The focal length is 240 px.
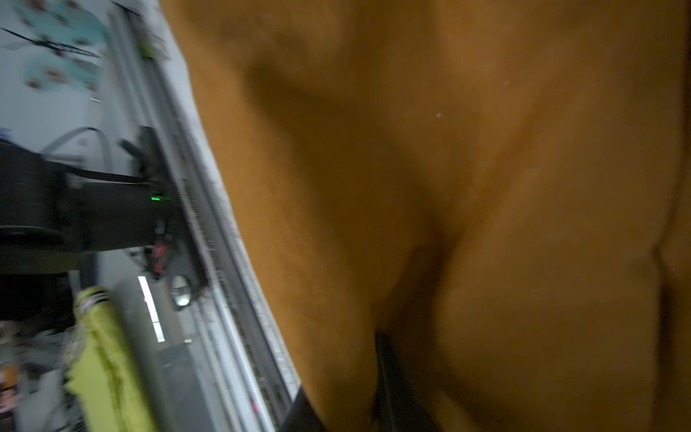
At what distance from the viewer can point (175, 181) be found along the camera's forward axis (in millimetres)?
249

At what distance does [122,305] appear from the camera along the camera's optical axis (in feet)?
1.23

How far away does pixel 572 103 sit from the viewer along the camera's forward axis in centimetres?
6.2

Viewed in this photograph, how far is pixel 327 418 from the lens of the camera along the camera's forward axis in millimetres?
62

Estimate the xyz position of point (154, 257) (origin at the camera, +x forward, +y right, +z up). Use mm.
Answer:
(252, -199, -42)

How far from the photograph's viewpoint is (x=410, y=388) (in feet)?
0.22

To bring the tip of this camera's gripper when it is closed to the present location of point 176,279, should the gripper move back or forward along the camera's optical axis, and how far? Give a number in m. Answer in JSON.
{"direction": "forward", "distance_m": 0.148}

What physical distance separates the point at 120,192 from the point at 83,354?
379 millimetres

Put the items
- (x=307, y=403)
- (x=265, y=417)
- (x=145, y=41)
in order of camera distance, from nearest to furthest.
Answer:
1. (x=307, y=403)
2. (x=265, y=417)
3. (x=145, y=41)

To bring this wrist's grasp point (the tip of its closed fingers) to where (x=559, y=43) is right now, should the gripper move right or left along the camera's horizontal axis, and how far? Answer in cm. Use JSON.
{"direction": "right", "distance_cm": 5.0}

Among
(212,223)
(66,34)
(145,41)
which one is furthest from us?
(66,34)

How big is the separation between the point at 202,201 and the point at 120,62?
0.27 metres

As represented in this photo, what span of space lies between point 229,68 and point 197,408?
342 mm

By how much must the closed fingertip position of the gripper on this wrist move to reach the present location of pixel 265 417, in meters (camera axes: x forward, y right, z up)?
(0.114, -0.075, -0.111)

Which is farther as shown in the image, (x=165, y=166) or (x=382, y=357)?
(x=165, y=166)

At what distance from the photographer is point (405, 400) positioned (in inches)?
2.48

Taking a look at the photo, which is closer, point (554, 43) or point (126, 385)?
point (554, 43)

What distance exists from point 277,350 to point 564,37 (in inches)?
9.35

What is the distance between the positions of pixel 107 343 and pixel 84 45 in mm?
417

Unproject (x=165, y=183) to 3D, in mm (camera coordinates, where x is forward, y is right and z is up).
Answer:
(248, -185, 30)

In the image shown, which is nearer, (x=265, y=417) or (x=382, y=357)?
(x=382, y=357)

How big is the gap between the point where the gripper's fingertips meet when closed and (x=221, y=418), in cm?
24.2

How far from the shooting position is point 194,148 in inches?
9.97

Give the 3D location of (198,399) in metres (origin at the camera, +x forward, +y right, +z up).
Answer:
(0.269, -0.164, -0.192)

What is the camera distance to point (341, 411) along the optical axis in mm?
63

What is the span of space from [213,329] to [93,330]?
304mm

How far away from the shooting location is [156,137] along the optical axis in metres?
0.26
